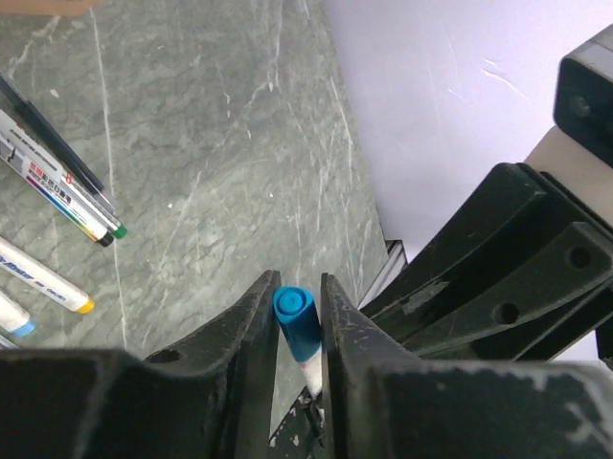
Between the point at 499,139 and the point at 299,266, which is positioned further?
the point at 499,139

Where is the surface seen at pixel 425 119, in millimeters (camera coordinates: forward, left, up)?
(645, -188, 174)

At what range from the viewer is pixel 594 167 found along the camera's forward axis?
0.520 feet

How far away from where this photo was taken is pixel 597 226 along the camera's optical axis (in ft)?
0.497

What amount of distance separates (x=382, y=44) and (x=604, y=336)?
20.50 inches

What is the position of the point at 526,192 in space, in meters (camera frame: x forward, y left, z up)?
(0.162, -0.088, 0.015)

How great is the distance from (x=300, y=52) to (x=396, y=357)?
50.7 centimetres

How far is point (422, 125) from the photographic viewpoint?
65.2 cm

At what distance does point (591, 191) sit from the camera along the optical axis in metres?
0.160

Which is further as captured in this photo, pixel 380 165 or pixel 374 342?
pixel 380 165

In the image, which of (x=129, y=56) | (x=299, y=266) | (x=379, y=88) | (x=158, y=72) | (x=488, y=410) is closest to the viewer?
(x=488, y=410)

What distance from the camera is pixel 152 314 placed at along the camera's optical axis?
309 millimetres

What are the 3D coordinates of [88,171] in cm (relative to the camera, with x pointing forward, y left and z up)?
(26.8, 14.0, 3.7)

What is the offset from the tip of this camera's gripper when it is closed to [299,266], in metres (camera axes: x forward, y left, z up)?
(0.329, 0.006, -0.024)

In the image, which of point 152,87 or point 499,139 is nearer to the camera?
point 152,87

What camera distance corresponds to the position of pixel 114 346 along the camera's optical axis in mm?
281

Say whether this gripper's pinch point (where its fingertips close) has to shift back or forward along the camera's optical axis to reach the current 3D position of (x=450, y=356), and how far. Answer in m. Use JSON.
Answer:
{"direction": "forward", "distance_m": 0.028}

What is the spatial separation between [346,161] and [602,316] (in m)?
0.467

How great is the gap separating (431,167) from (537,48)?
0.722 ft

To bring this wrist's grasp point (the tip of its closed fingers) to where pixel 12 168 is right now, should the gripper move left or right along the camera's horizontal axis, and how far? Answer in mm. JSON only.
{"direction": "left", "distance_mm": 166}

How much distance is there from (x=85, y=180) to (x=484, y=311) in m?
0.246

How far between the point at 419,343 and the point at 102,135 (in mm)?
250

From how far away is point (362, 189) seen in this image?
2.115ft

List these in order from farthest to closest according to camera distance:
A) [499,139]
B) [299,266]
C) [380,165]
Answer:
[380,165]
[499,139]
[299,266]

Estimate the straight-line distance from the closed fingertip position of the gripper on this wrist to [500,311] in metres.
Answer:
0.079

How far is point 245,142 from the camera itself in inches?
16.34

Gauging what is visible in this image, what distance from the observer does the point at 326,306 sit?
11.0 cm
